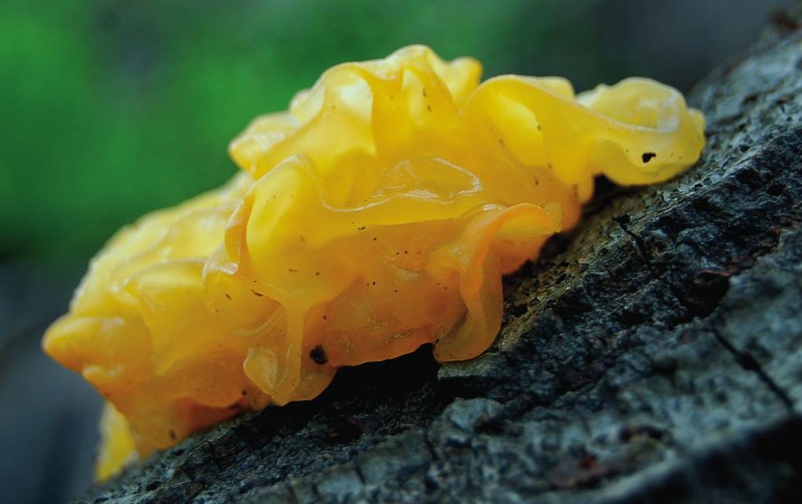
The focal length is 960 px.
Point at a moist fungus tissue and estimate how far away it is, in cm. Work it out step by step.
Pixel: (351, 238)
Opposite edges: (82, 373), (674, 89)
Span in the image = sqrt((674 - 82)^2 + (373 - 89)^2) = 657 px
True span: about 4.5 cm
Distance = focal length * true span / span in the image = 960 * 4.5 / 657 = 6.6 cm
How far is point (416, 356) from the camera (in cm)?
6.4
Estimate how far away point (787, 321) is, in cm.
5.0
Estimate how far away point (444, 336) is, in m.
0.061
